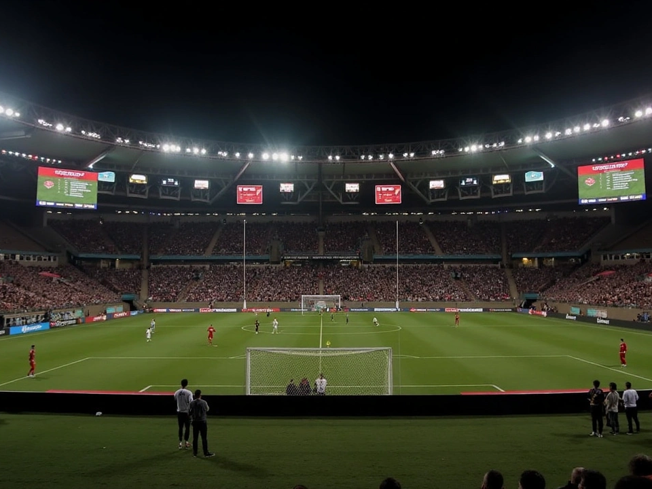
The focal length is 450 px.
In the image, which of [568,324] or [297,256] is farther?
[297,256]

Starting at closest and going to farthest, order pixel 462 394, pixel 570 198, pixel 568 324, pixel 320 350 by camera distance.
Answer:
pixel 462 394
pixel 320 350
pixel 568 324
pixel 570 198

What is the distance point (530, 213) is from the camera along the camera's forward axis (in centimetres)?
7647

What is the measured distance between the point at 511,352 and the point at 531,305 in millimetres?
38815

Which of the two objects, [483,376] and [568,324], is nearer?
[483,376]

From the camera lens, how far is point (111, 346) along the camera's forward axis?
31.5m

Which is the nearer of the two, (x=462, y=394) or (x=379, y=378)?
(x=462, y=394)

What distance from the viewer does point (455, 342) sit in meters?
33.0

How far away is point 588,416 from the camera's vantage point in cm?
1505

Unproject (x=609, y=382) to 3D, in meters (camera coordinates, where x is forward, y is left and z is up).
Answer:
(20.74, -12.66, -6.16)

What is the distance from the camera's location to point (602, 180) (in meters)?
46.0

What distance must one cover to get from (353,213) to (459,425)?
65.2 metres

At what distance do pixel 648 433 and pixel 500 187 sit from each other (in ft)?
190

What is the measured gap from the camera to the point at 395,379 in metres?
21.6

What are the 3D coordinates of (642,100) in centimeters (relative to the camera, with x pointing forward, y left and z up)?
(3818, -2592, 1187)

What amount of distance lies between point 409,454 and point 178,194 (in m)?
58.7

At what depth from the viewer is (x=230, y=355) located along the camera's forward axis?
27.5m

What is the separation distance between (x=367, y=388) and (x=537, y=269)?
58.5 metres

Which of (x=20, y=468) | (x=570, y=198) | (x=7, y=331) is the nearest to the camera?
(x=20, y=468)

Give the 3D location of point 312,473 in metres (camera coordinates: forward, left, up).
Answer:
(10.22, 0.33, -5.20)

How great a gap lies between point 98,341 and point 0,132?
78.7ft

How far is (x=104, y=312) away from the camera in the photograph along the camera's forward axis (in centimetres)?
5355

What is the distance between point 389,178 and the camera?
65619 millimetres
